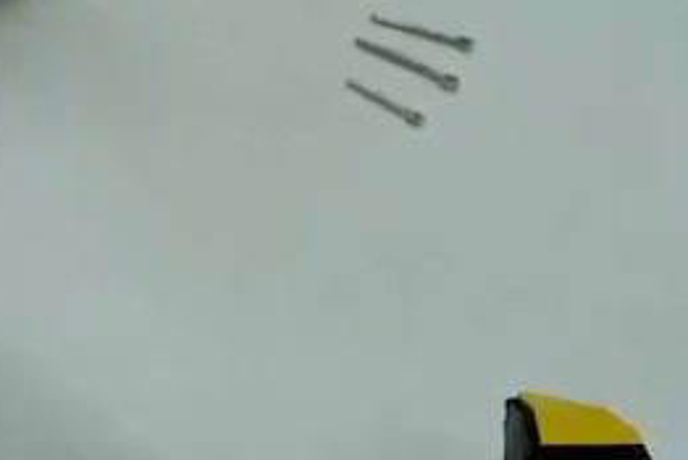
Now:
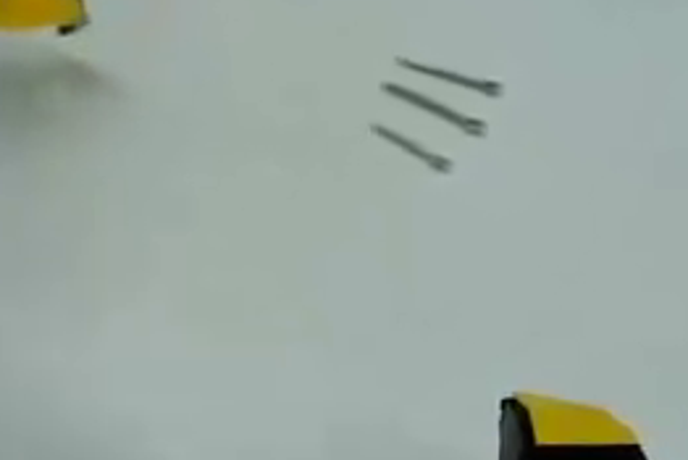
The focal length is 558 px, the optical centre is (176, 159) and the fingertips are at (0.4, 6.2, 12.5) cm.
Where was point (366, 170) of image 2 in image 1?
[342, 128]
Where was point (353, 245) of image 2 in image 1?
[329, 203]
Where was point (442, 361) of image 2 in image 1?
[424, 328]
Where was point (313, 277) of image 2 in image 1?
[291, 236]
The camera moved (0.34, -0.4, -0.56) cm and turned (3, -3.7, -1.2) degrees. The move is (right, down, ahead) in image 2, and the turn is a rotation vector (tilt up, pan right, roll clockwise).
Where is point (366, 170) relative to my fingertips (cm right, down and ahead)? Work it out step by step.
Match in image 1: (342, 128)
Lens distortion: too large to triangulate
Depth ≈ 22.0 cm
Right of the camera ≈ 7.8 cm
Down from the camera ≈ 0.5 cm
From the fingertips = (right, down, depth) − fingertips = (7.8, 0.5, 22.0) − (0.4, 6.2, 12.5) = (7.4, -5.7, 9.5) cm
Between the fingers? no
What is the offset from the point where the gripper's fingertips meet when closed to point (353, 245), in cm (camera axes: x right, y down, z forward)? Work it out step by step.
Match in image 1: (329, 203)
Lens distortion: too large to triangulate
Depth ≈ 19.8 cm
Right of the camera ≈ 6.5 cm
Down from the camera ≈ 3.2 cm
From the fingertips = (right, down, depth) − fingertips = (6.5, 3.2, 19.8) − (0.4, 6.2, 12.5) = (6.1, -3.0, 7.3) cm
Between the fingers? no
